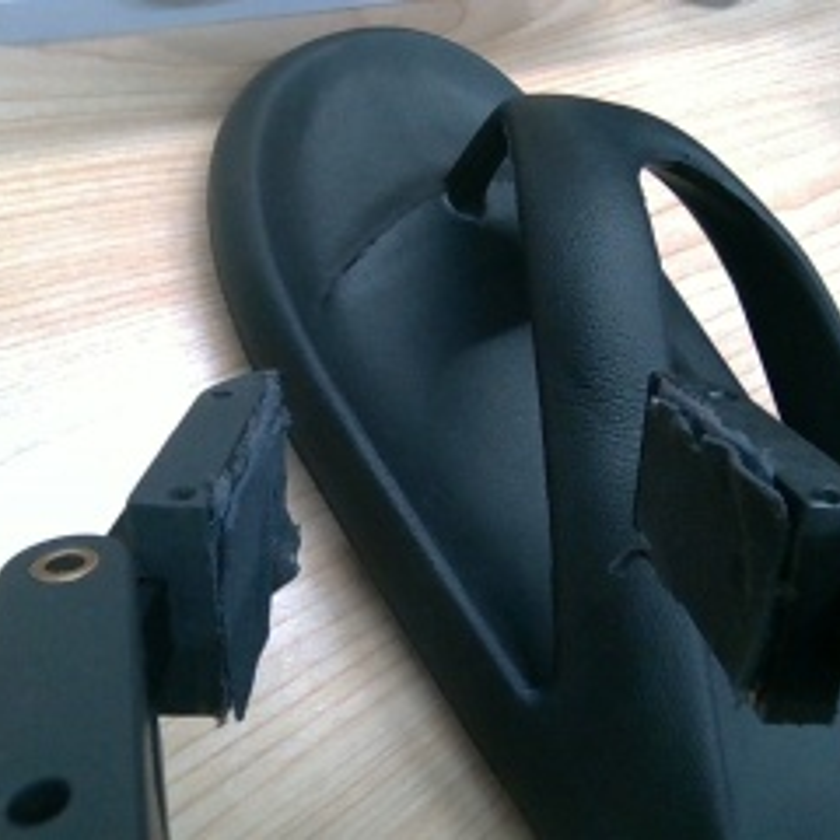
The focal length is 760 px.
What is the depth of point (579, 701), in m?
0.13
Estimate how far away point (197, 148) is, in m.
0.19
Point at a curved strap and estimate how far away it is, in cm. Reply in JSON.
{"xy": [582, 145], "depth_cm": 15.5}
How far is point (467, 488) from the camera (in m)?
0.16
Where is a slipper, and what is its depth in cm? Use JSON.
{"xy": [463, 313], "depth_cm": 18.3}
